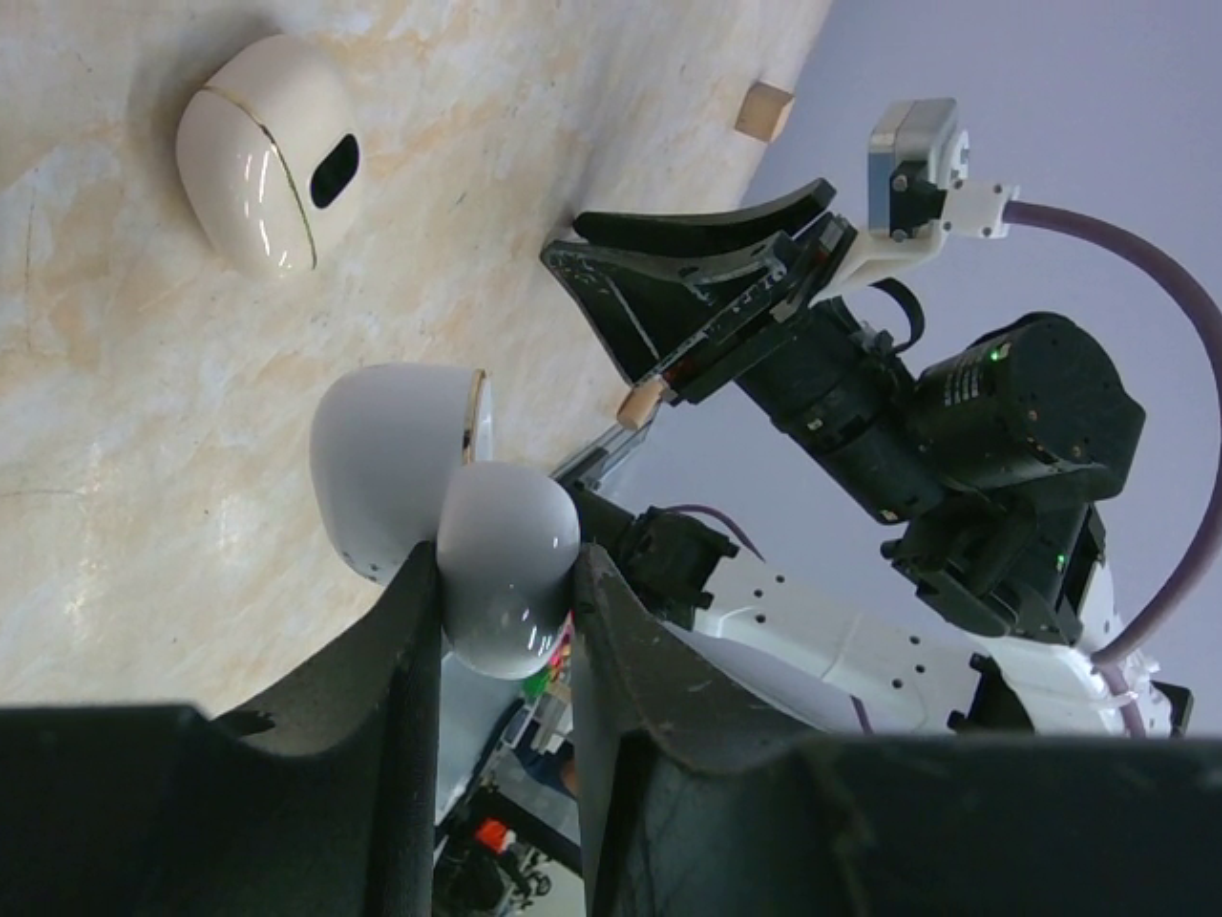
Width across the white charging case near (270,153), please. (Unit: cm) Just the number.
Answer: 4.1
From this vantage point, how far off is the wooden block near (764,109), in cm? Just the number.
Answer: 61.6
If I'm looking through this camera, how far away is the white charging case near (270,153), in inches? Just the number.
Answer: 6.7
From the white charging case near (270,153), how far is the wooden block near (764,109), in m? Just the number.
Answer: 0.543
